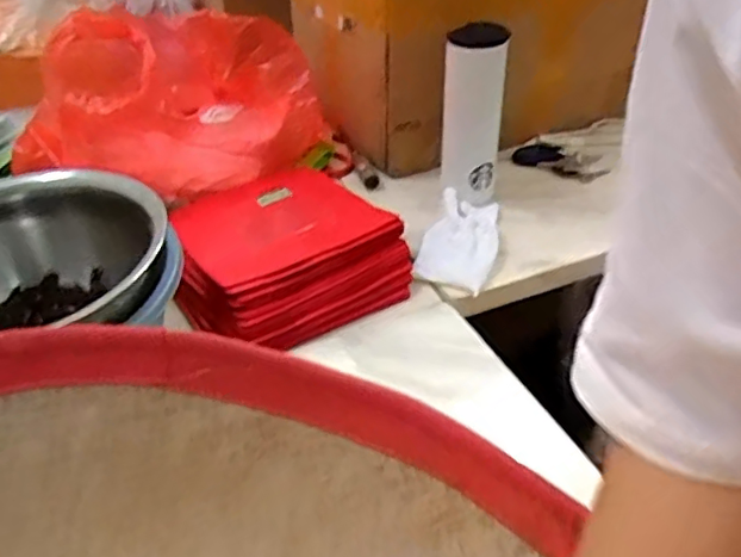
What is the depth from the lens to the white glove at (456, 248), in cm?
80.6
